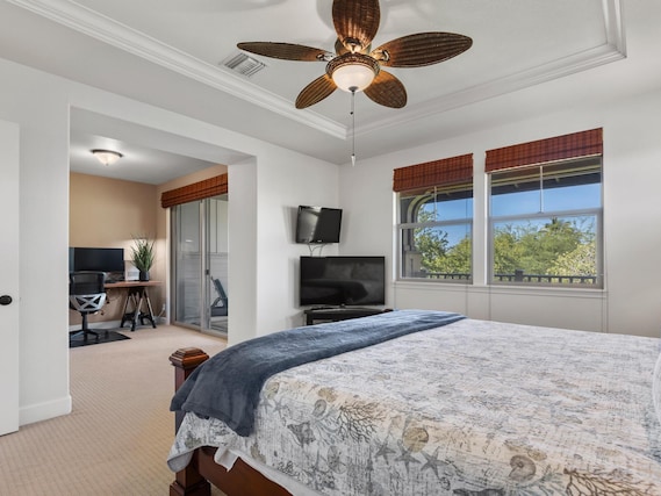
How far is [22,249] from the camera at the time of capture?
105 inches

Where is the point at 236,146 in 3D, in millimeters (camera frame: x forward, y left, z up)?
(4038, 995, 1071)

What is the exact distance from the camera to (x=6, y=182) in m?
2.51

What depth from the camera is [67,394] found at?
2.84 meters

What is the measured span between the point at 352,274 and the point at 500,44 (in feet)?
9.41

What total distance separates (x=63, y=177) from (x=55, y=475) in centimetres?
199

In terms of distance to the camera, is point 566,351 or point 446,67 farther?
point 446,67

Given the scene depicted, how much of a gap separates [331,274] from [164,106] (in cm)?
254

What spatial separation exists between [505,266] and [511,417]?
312cm

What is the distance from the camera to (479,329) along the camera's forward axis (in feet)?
7.87

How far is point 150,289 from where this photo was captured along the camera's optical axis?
6986mm

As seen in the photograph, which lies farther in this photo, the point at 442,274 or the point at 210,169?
the point at 210,169

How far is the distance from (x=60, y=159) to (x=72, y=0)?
114cm

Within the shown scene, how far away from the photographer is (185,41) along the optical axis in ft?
8.41

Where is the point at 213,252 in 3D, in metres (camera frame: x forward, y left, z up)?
(6.15, 1.89, -0.07)

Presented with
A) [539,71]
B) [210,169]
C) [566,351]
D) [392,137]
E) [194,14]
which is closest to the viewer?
[566,351]

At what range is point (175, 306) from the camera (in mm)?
6749

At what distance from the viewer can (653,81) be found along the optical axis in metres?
2.87

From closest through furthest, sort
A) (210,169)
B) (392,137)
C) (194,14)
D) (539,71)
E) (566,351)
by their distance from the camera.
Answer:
(566,351) < (194,14) < (539,71) < (392,137) < (210,169)

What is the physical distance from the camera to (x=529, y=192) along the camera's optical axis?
3789 mm

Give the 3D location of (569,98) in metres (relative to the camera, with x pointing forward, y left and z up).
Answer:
(3.19, -2.02, 1.27)

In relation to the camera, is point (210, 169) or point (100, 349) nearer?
point (100, 349)

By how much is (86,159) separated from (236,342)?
3436 mm
